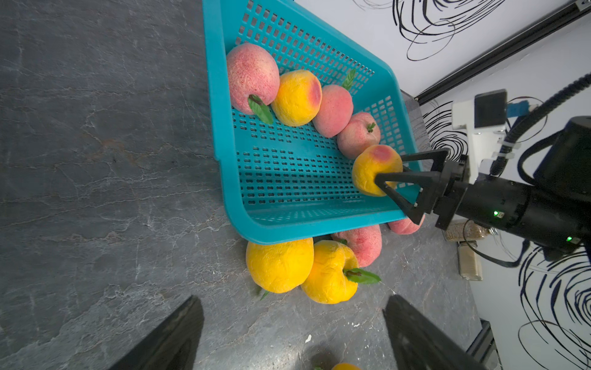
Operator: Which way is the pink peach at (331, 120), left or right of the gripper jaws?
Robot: right
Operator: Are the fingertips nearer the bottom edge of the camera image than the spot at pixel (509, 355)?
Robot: no
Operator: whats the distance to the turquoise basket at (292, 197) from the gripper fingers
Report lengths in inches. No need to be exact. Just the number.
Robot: 9
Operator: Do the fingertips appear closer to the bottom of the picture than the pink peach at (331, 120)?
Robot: yes
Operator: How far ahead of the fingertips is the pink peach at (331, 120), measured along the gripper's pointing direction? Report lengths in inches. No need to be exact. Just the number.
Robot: 11
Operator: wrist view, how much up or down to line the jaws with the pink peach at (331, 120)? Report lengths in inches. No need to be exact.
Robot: 1 up
